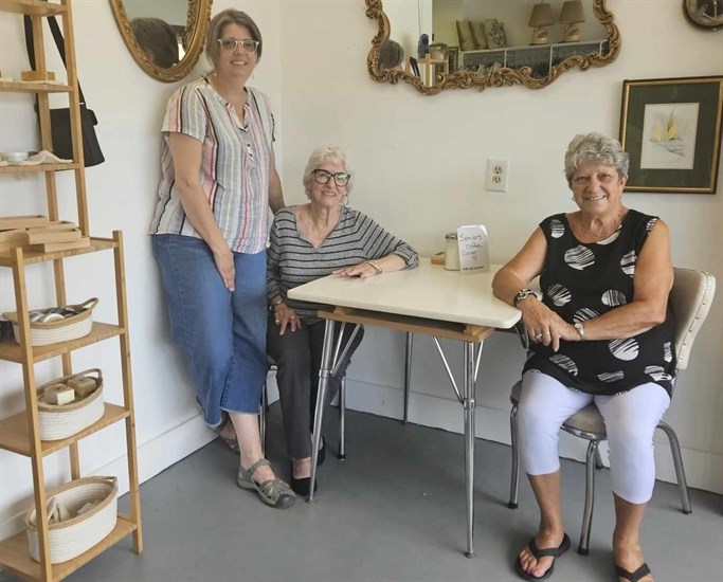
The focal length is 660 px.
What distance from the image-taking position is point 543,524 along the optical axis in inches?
74.5

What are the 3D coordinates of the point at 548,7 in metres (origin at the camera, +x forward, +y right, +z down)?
(2.22, 0.63, -0.95)

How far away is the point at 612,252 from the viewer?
1.88m

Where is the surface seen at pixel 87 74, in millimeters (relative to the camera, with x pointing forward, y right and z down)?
(1907, -794, -627)

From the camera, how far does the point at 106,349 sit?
2094 mm

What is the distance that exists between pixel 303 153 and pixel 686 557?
200 centimetres

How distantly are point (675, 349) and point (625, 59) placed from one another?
3.12ft

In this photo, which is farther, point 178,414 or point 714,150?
point 178,414

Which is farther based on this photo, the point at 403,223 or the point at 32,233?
the point at 403,223

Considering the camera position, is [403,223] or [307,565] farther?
[403,223]

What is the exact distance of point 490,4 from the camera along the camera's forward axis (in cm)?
229

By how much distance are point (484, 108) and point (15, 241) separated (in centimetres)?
161

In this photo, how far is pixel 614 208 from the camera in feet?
6.25

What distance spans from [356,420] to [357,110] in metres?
1.29

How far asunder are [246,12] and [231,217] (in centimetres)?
93

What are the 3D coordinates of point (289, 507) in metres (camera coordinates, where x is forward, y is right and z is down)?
(2.15, -0.23, 0.71)

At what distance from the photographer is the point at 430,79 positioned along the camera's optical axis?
8.07 feet

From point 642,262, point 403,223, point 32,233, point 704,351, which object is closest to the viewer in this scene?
point 32,233

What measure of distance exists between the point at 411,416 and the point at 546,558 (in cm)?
102

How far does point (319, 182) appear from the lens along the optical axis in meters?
2.22

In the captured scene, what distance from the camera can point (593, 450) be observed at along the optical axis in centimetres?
189

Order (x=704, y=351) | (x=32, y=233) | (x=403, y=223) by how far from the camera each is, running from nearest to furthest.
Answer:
1. (x=32, y=233)
2. (x=704, y=351)
3. (x=403, y=223)

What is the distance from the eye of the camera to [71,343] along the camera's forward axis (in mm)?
1613
